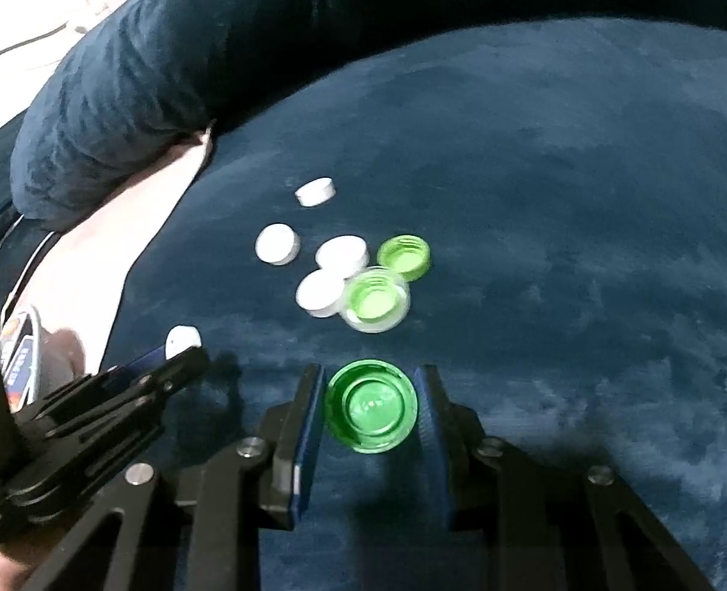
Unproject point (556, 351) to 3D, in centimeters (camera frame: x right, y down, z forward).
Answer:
(9.4, 2.7, 16.3)

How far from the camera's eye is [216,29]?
1.090ft

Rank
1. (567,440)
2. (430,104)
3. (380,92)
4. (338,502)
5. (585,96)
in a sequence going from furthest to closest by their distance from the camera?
(380,92), (430,104), (585,96), (338,502), (567,440)

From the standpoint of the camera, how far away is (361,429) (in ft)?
0.389

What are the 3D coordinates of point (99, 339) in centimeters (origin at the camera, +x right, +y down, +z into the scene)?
(-28.9, 4.7, 32.8)

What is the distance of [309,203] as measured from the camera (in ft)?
0.953

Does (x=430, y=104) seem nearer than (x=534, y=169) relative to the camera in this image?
No

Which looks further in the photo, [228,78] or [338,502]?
[228,78]

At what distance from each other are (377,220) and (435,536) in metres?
0.198

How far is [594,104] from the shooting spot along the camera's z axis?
227 millimetres

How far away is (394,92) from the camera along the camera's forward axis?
1.146 ft

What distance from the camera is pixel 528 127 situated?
24.1 centimetres

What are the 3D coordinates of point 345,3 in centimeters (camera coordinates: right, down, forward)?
(-2.2, -31.6, 30.9)

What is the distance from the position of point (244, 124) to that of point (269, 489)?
1.664ft

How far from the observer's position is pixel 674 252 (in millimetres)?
154

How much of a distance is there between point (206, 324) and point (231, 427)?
8.9 centimetres

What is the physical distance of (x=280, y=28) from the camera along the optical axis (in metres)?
0.344

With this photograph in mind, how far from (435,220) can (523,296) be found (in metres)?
0.080

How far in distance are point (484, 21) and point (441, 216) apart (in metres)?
0.336

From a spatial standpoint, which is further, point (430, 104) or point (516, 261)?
point (430, 104)

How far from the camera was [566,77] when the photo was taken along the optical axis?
0.258 meters

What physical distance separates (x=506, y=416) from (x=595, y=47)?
38.7cm

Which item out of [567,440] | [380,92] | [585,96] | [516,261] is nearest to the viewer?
[567,440]
